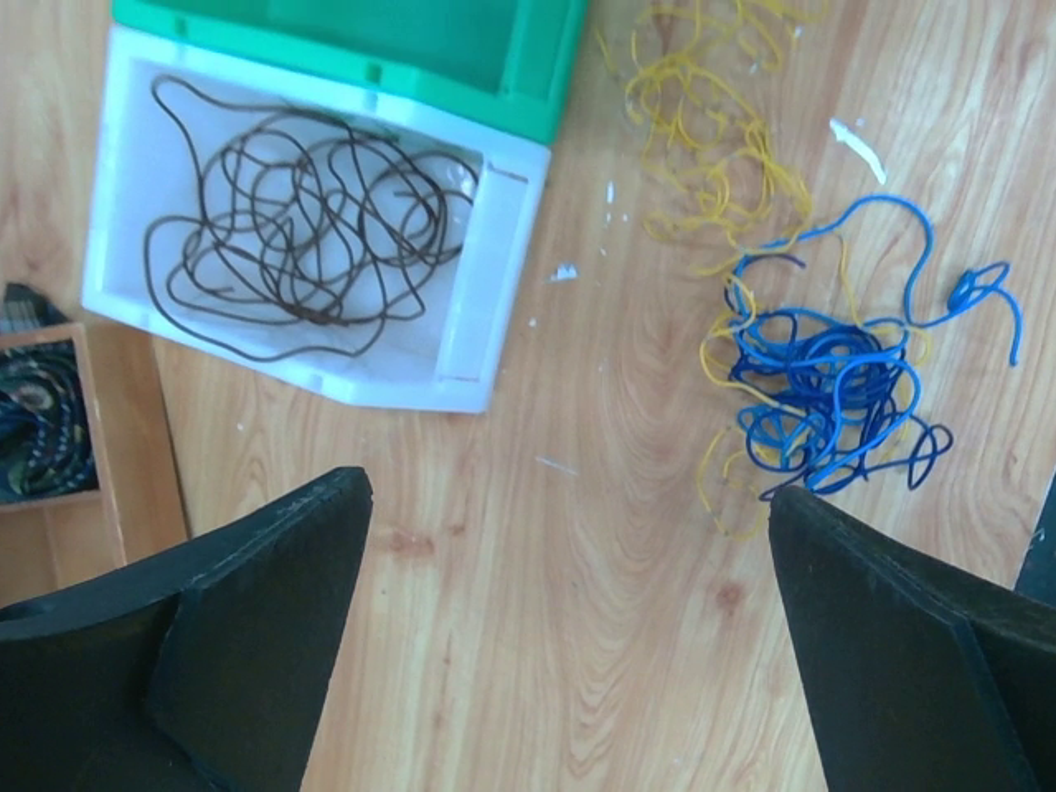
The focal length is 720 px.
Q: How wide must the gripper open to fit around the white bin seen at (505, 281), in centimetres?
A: approx. 11.8cm
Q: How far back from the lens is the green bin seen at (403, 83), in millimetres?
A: approx. 260mm
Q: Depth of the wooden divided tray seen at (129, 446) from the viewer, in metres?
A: approx. 0.379m
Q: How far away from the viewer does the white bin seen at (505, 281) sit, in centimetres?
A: approx. 31.0cm
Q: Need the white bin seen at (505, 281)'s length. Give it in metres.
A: approx. 0.186m
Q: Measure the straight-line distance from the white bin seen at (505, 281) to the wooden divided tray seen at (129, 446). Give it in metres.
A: approx. 0.233m
